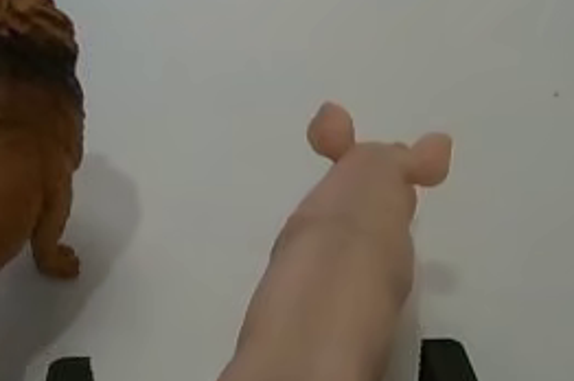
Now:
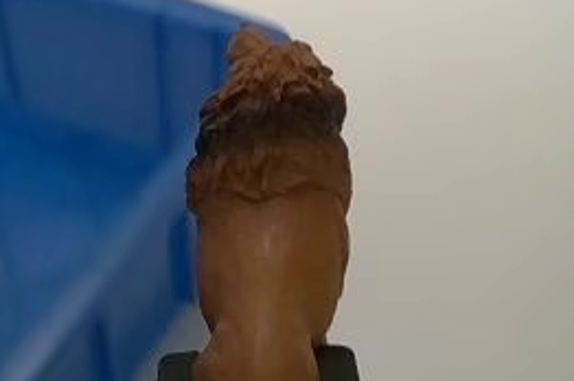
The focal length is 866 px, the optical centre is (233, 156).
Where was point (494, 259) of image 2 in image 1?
out of view
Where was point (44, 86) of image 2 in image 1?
out of view
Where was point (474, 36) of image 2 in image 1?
out of view
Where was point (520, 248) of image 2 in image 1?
out of view
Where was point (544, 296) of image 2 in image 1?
out of view
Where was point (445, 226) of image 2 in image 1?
out of view
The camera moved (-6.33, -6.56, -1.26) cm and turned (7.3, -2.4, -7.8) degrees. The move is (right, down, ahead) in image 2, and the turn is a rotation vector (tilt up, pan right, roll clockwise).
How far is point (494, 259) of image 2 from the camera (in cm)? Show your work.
Match in image 1: out of view, so can't triangulate
Estimated depth ≈ 31.8 cm
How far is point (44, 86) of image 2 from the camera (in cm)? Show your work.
Match in image 1: out of view, so can't triangulate
Estimated depth ≈ 35.8 cm
